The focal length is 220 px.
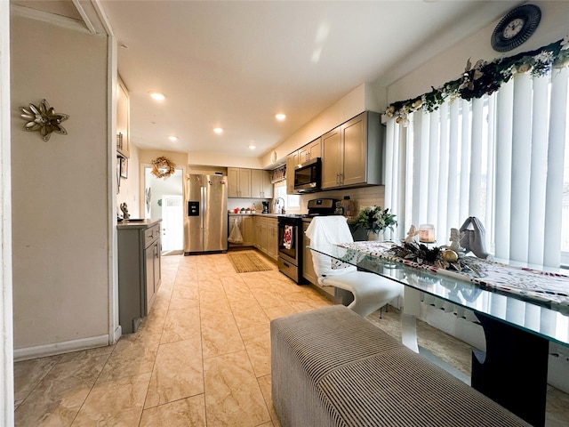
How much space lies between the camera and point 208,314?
223 centimetres

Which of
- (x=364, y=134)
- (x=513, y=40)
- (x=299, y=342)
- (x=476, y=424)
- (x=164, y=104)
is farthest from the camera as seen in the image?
(x=164, y=104)

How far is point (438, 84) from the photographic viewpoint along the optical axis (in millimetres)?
1914

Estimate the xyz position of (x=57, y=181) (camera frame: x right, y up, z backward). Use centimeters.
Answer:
(-165, 23, -158)

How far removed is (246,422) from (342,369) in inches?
28.7

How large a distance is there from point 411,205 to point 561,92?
3.85 feet

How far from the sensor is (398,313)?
90.0 inches

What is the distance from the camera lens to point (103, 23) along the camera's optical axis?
158cm

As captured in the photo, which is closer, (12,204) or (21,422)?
(21,422)

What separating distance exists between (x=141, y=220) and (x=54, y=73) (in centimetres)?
151

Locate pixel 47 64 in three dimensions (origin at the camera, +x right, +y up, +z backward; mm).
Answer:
(-1697, 1067, -1564)

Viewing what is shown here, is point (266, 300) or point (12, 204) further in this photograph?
point (266, 300)

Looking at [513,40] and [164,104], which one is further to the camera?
[164,104]

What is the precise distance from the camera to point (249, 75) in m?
2.27

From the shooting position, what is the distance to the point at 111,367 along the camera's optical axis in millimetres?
1480

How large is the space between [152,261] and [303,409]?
1952 millimetres

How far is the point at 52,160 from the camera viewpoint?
1576 mm

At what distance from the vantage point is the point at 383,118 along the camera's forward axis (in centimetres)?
244

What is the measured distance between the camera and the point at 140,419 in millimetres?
1122

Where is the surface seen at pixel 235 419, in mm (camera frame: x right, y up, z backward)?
(-255, -1062, -1127)

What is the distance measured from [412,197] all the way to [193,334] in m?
2.41

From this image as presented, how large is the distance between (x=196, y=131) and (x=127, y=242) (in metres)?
2.73

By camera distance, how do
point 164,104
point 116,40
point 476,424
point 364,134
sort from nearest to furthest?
1. point 476,424
2. point 116,40
3. point 364,134
4. point 164,104
